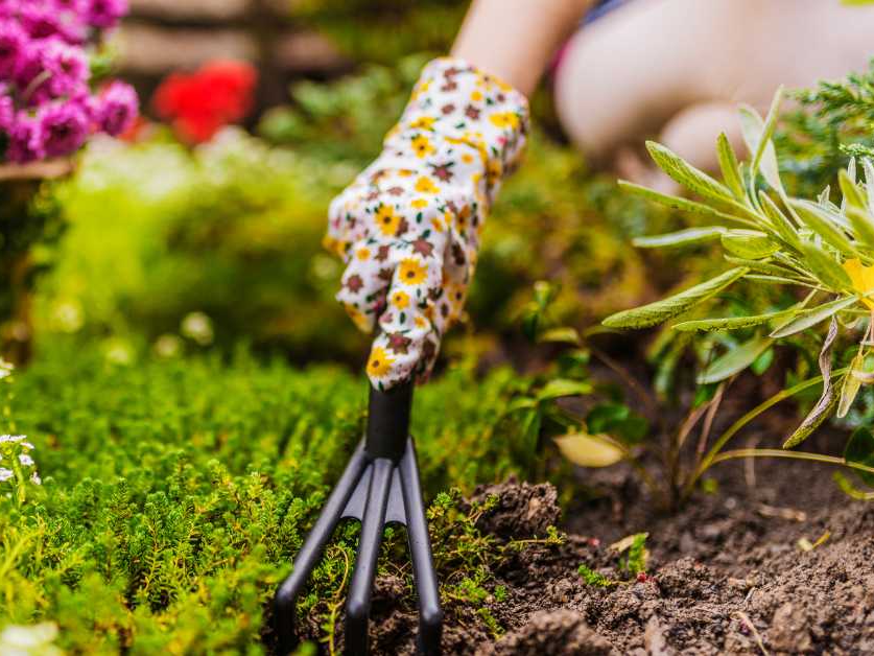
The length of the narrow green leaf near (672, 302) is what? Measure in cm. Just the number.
7.6

